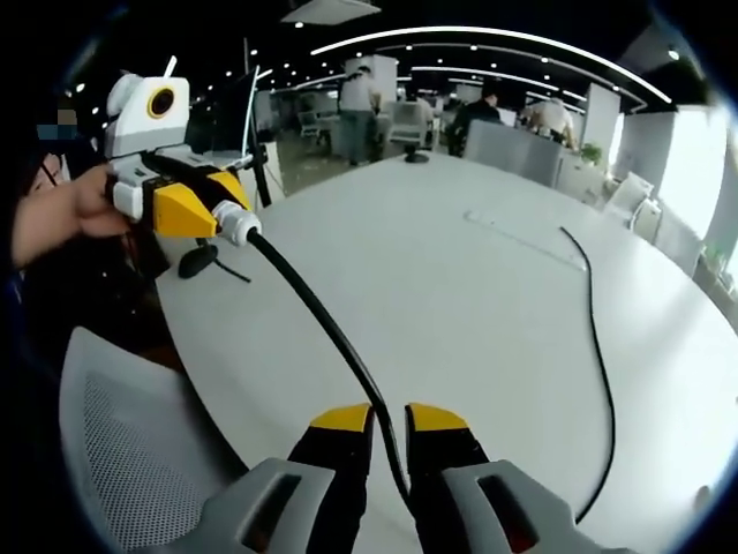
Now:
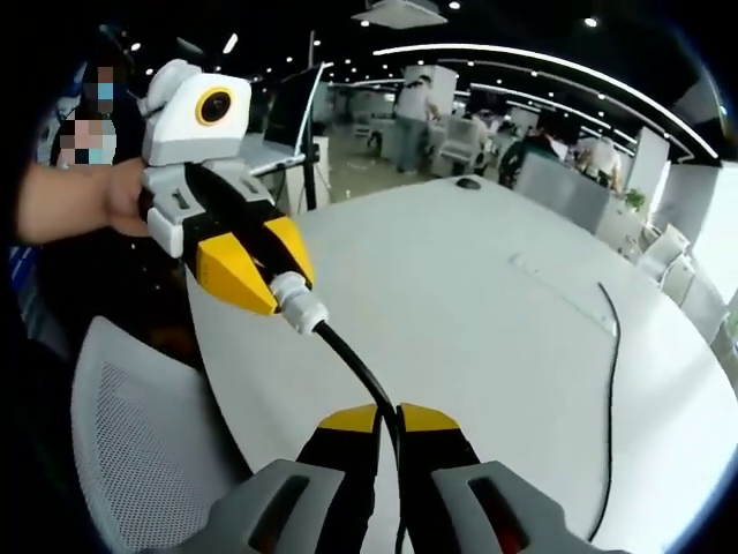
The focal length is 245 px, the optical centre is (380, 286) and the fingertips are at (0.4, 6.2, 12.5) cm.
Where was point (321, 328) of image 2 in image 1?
[261, 245]
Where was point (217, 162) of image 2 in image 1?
[167, 148]
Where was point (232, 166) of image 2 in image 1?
[180, 150]
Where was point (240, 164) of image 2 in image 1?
[187, 148]
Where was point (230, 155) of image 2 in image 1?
[177, 142]
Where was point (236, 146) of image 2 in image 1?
[183, 133]
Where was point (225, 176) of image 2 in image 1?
[174, 156]
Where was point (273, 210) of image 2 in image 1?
[215, 169]
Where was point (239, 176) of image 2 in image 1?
[186, 154]
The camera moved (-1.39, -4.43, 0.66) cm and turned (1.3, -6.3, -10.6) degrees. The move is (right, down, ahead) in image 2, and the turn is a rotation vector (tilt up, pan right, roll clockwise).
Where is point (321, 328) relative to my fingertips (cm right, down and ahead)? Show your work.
Same point in image 1: (261, 245)
Lens distortion: too large to triangulate
Depth by eye ≈ 10.8 cm
Right of the camera = (x − centre x) × depth ÷ focal length = (321 − 380) × 10.8 ÷ 245 = -2.6 cm
Down from the camera = (y − centre y) × depth ÷ focal length = (328 − 286) × 10.8 ÷ 245 = 1.9 cm
Offset = (right, down, depth) − fingertips = (-2.6, 1.9, 10.8) − (0.4, 6.2, 12.5) = (-3.0, -4.3, -1.7) cm
If I closed now, would that point be between the fingertips? no
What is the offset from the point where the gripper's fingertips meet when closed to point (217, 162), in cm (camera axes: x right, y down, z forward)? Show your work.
Same point in image 1: (167, 148)
Lens distortion: too large to triangulate
Depth by eye ≈ 13.4 cm
Right of the camera ≈ -12.1 cm
Down from the camera ≈ -9.2 cm
Offset = (right, down, depth) − fingertips = (-12.1, -9.2, 13.4) − (0.4, 6.2, 12.5) = (-12.5, -15.4, 0.9) cm
If I closed now, would that point be between the fingertips? no
